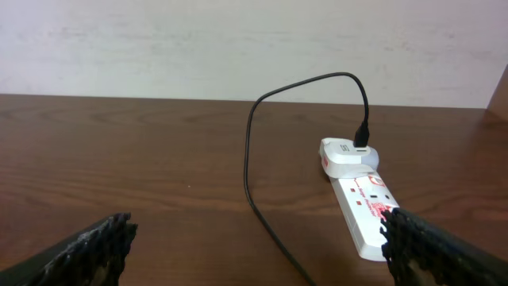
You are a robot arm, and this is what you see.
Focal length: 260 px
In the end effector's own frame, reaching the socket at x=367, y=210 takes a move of 132 millimetres to the right, 123 millimetres down and 165 millimetres forward.
